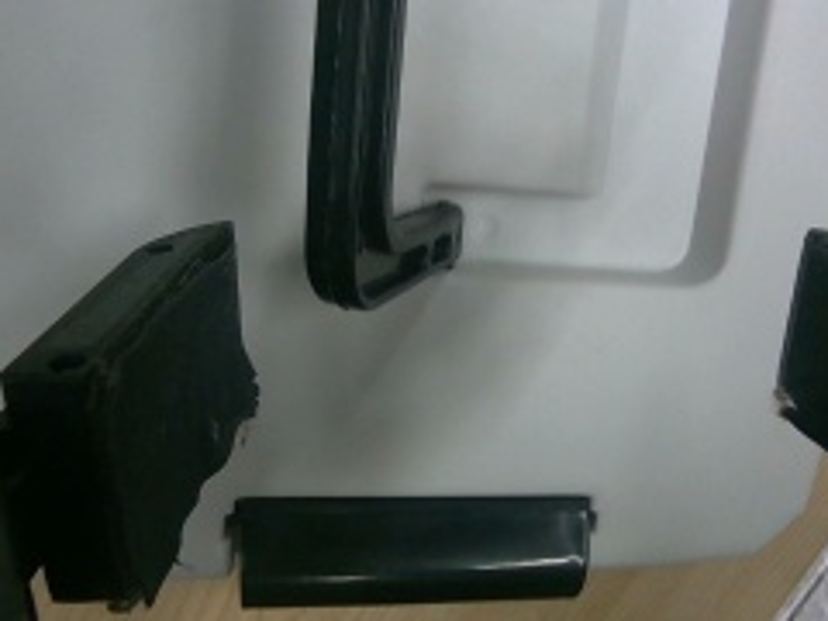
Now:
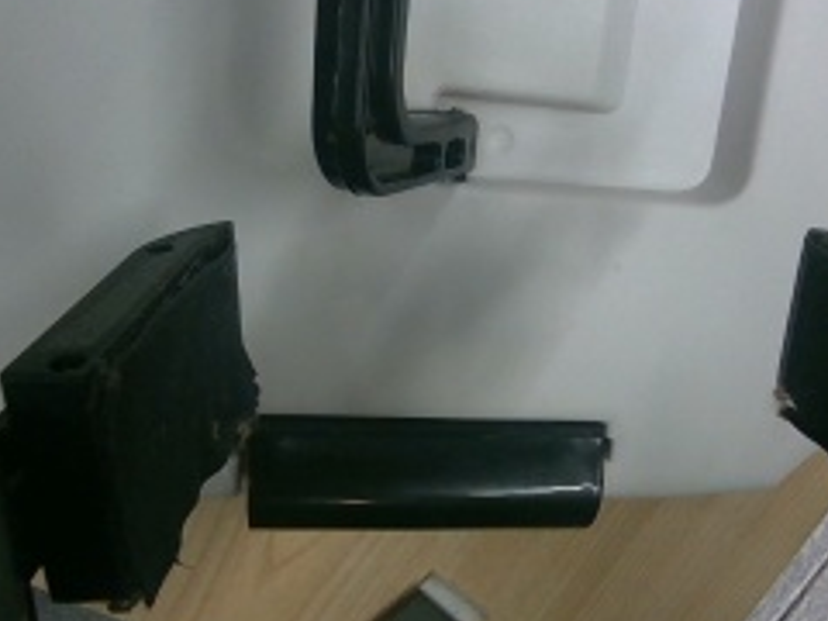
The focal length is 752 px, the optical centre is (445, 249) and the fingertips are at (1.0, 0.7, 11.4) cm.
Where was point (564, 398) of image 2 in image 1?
[550, 474]
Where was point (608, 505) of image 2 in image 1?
[594, 575]
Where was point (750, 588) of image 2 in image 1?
out of view
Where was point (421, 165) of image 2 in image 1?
[408, 268]
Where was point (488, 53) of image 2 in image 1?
[472, 146]
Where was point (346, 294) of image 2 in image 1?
[336, 383]
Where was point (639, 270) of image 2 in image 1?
[623, 349]
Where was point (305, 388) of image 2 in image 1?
[296, 471]
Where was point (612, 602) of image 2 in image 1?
out of view
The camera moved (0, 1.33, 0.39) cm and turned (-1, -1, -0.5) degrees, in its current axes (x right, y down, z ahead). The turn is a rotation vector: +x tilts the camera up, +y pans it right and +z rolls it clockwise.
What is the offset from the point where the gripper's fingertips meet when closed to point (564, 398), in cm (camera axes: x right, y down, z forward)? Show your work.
In image 1: (550, 474)
Lens distortion: small
Corrected for the turn = (550, 474) rotated by (1, 1, 0.5) degrees = (561, 461)
Parallax in y = 461 - 398 = 63 px
Pixels from centre = 461 - 249 = 212 px
Depth = (focal length · move down - pixels from centre · move ahead) / parallax = (752 · 1.33 - 212 · 0.39) / 63 = (1000.16 - 82.68) / 63 = 917.48 / 63 = 14.6 cm
Right of the camera = (x - centre x) · depth / focal length = (564 - 445) · 14.6 / 752 = 2.3 cm
Down from the camera = (y - centre y) · depth / focal length = (398 - 249) · 14.6 / 752 = 2.9 cm
From the fingertips = (right, down, depth) - fingertips = (2.3, 2.9, 14.6) - (1.0, 0.7, 11.4) = (1.3, 2.2, 3.2) cm
Between the fingers? no
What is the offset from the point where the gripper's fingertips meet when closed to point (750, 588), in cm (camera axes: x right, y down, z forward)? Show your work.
In image 1: out of view, so can't triangulate
Estimated depth ≈ 19.0 cm
Right of the camera ≈ 7.8 cm
Down from the camera ≈ 8.7 cm
From the fingertips = (right, down, depth) - fingertips = (7.8, 8.7, 19.0) - (1.0, 0.7, 11.4) = (6.8, 8.0, 7.6) cm
Between the fingers? no
